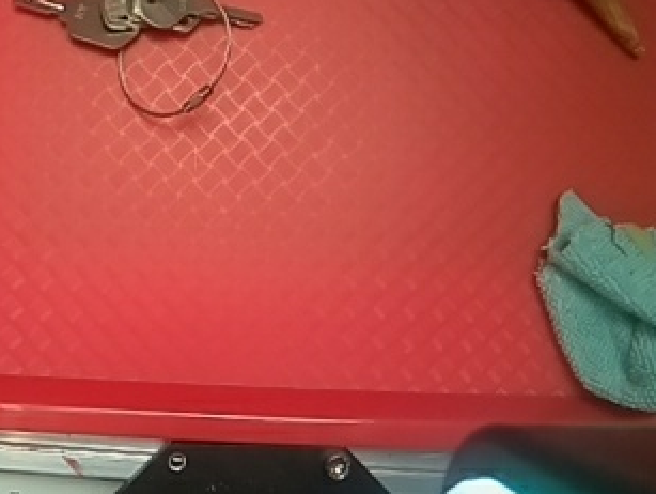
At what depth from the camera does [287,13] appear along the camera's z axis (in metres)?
0.31

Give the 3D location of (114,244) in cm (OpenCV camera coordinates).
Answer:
(-8.7, -0.1, 28.4)

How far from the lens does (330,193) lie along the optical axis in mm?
306

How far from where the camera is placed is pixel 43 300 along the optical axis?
0.28m

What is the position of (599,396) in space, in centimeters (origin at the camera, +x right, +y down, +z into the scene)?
(11.1, 6.1, 31.7)

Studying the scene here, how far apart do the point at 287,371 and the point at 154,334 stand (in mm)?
57

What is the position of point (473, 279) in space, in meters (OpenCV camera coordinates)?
(0.061, 0.013, 0.318)

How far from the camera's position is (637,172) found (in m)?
0.34

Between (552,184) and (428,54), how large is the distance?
3.03 inches

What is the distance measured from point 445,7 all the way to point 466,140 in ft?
0.19

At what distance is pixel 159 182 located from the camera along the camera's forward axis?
0.29 metres

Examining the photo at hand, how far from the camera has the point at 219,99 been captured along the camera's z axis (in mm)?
298

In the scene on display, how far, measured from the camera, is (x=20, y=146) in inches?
10.95

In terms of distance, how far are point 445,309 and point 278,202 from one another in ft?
0.27

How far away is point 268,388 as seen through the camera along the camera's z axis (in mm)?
295

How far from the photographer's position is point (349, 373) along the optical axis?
303 mm

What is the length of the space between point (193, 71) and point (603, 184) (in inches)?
7.22

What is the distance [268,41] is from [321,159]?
0.182 feet
